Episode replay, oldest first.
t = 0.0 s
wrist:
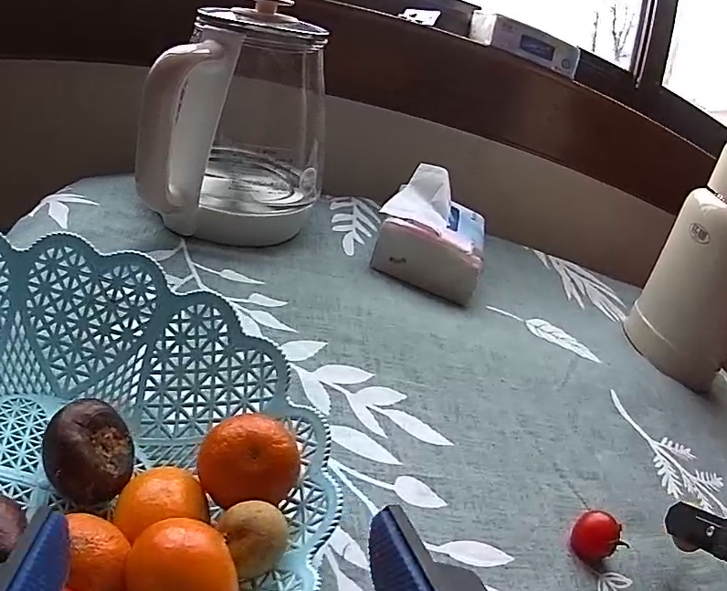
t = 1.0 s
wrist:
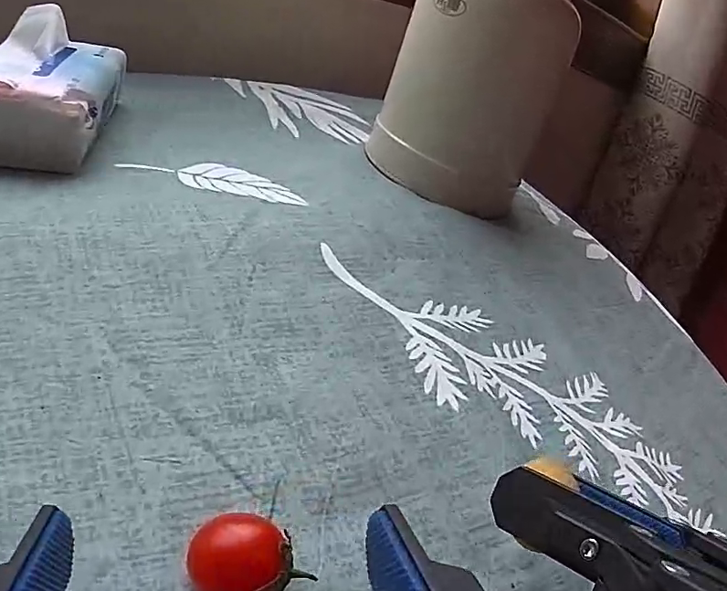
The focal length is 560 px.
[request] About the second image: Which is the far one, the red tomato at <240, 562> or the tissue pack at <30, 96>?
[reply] The tissue pack
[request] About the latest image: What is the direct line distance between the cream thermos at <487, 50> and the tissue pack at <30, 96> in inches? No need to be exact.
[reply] Approximately 11 inches
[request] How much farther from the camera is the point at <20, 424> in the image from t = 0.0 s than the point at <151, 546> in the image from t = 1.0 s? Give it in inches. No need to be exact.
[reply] 3 inches
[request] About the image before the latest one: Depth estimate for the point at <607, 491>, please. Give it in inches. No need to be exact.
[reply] Approximately 13 inches
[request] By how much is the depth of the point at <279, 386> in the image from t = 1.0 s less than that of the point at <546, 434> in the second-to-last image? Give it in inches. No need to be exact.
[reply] 6 inches
